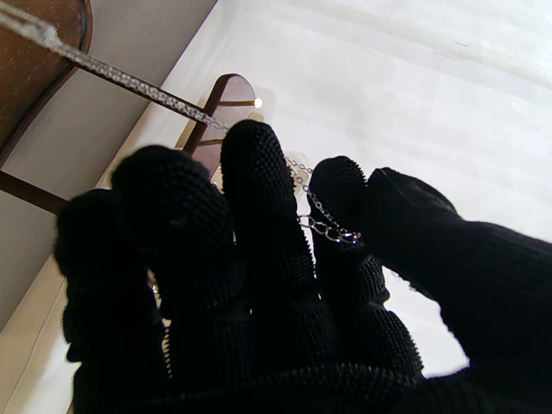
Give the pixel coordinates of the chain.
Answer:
[326,228]

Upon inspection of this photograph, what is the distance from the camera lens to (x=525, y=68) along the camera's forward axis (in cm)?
55.9

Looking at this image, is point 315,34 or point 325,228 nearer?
point 325,228

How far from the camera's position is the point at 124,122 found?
47.2 centimetres

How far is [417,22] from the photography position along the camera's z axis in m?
0.58

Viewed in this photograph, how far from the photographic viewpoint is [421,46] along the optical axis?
1.855ft

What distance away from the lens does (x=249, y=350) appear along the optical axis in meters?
0.08

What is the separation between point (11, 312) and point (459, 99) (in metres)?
0.75

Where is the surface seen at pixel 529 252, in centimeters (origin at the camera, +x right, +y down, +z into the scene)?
(4.7, 0.8, 5.8)

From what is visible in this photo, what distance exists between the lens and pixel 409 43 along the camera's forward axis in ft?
1.86

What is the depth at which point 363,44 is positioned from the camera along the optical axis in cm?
56.3

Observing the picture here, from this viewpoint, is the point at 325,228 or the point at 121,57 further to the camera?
the point at 121,57

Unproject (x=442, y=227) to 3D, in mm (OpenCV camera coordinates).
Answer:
(37, 5, 69)

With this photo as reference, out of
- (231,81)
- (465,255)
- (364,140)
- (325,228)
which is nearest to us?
(465,255)

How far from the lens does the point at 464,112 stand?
532 millimetres

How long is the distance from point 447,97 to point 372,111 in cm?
13.8

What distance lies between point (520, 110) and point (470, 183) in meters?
0.18

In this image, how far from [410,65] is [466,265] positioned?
1.948 ft
